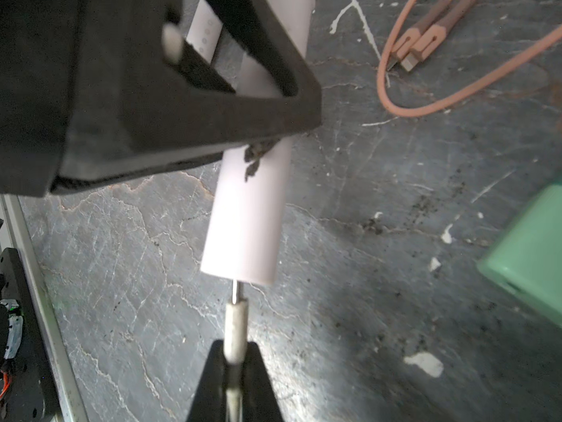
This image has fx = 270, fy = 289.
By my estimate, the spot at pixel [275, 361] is 0.144 m from the camera.
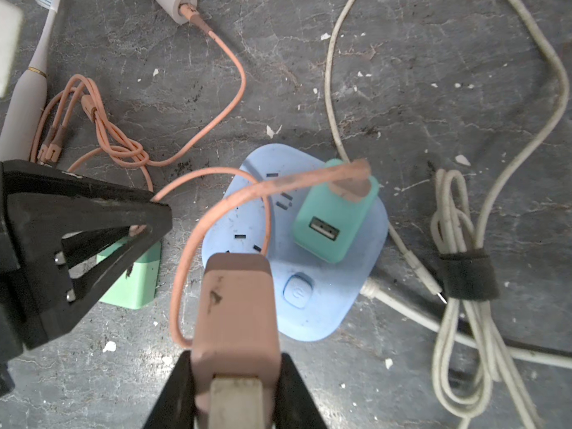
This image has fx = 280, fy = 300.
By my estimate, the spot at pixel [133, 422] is 0.202 m from the camera.
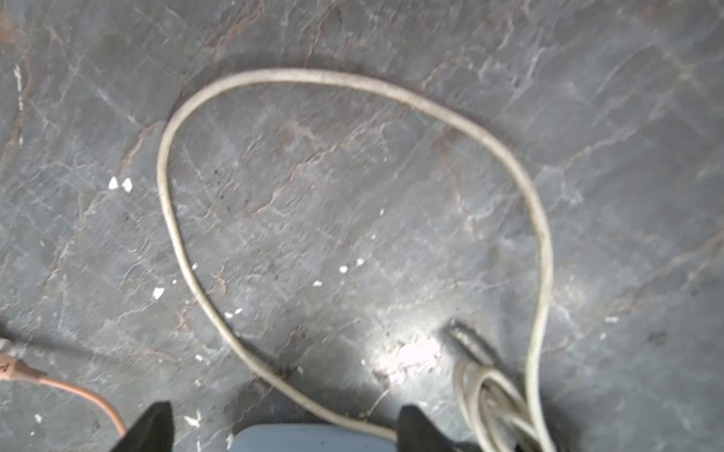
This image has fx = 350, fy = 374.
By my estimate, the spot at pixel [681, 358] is 0.162 m from the camera.
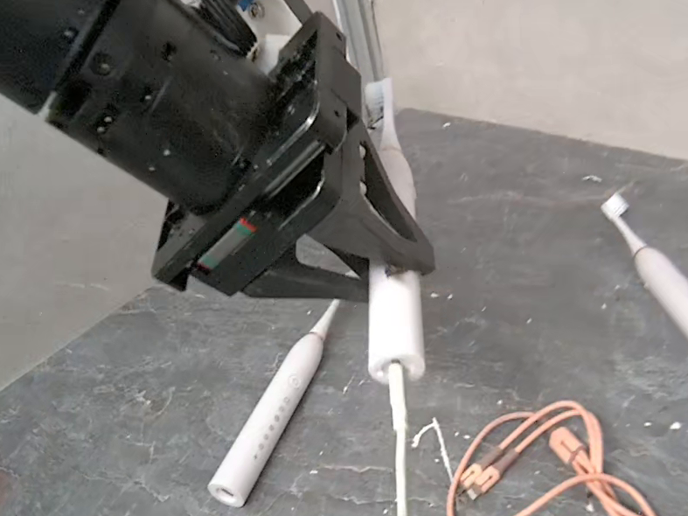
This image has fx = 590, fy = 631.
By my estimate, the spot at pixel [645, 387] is 0.351 m from the camera.
